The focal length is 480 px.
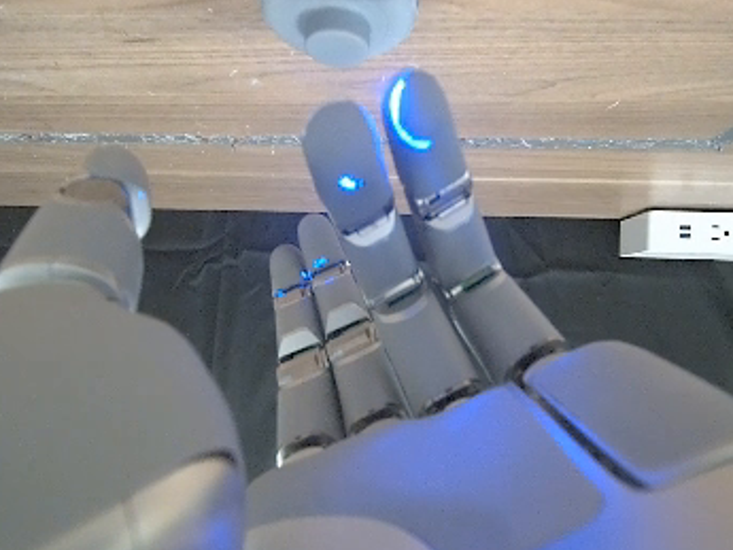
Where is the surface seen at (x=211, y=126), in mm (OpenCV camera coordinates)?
(-111, -96, 347)

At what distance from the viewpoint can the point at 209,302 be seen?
0.625m

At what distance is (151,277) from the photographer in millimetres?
633

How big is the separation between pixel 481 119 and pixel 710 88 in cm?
12.4

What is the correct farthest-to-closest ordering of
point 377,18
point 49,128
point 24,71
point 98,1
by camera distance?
point 49,128
point 24,71
point 98,1
point 377,18

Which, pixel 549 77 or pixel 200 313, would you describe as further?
pixel 200 313

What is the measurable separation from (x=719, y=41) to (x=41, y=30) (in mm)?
314

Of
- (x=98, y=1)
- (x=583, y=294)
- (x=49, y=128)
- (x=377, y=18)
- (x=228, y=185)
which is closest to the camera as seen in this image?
(x=377, y=18)

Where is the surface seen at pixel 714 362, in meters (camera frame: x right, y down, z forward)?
(0.429, 0.100, 0.579)

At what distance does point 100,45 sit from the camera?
0.245 meters

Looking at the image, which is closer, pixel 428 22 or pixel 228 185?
pixel 428 22

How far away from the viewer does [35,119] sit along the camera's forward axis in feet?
1.135

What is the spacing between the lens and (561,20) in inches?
8.34

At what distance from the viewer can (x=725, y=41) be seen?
223 millimetres

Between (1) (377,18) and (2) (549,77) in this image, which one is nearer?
(1) (377,18)

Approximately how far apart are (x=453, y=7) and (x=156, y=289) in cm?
54.3

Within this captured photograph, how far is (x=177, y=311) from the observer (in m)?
0.627

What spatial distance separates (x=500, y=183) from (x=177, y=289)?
425 millimetres

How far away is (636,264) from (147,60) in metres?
0.581

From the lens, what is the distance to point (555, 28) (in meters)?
0.218

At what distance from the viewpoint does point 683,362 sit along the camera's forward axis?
583 mm

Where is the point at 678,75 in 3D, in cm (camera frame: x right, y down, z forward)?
(16.3, -9.5, 25.6)

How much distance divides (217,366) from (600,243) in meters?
0.514
